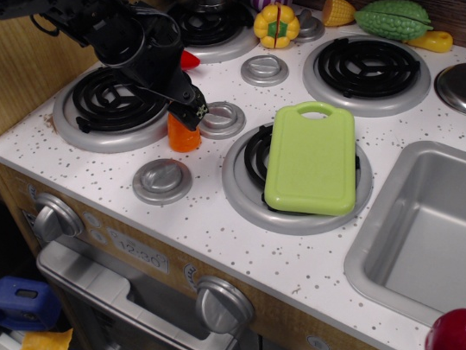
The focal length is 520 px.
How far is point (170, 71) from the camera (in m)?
0.414
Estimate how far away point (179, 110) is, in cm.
41.7
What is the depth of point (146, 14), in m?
0.383
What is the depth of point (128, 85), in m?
0.457
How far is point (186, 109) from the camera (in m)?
0.421
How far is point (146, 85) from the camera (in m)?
0.412
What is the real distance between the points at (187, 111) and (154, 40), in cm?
6.3
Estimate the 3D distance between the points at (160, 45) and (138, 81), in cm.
3.5
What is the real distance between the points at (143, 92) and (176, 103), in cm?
7.4
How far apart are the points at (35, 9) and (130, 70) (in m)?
0.101
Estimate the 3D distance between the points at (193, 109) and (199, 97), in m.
0.015
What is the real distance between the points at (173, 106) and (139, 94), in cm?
7.2
